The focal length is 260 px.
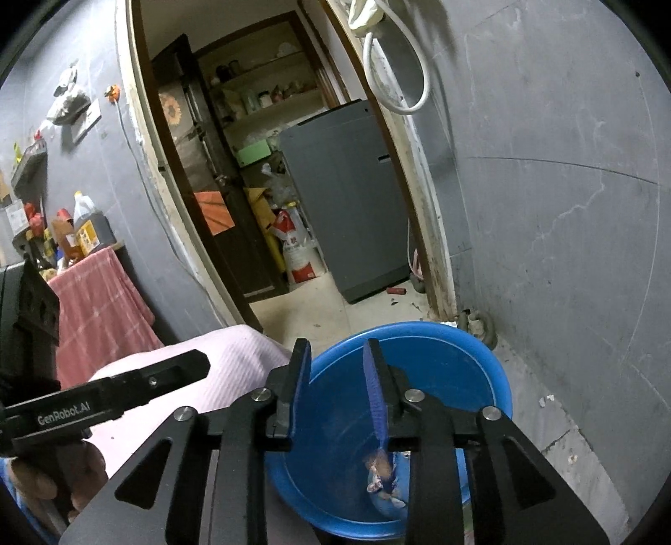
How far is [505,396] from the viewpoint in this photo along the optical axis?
0.178 m

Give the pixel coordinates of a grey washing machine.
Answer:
(347, 200)

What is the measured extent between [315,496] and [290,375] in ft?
0.764

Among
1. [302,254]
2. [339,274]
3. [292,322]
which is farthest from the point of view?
[302,254]

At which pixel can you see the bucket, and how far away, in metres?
(473, 368), 0.245 metres

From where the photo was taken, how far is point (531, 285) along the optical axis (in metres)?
0.489

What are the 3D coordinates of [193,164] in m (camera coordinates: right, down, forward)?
(-0.865, -0.715, 1.312)

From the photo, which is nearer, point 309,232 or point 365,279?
point 365,279

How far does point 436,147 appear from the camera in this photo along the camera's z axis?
627 millimetres

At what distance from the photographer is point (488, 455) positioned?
0.049 m

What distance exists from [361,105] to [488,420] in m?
1.148

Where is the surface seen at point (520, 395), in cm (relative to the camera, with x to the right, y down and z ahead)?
(51.1, 31.6, 51.3)

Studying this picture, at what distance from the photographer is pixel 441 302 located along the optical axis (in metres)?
0.864

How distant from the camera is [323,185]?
1007 mm

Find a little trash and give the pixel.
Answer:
(379, 465)

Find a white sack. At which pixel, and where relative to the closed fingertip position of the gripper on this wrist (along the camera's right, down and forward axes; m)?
[297, 247], offset (-0.228, -0.242, 1.511)

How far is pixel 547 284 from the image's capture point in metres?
0.426

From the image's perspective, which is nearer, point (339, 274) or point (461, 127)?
point (461, 127)

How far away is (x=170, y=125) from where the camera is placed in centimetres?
117.9

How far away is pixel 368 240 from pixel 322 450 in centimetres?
92.7

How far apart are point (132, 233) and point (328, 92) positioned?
63.25 inches
